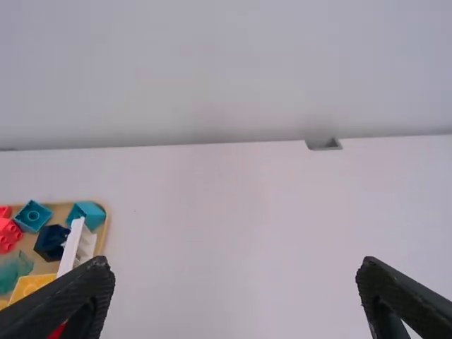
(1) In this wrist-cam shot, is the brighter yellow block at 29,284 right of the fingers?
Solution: no
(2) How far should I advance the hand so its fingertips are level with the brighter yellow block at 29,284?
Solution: 140 millimetres
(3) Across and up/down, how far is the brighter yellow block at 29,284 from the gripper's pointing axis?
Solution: left by 218 millimetres; down by 164 millimetres
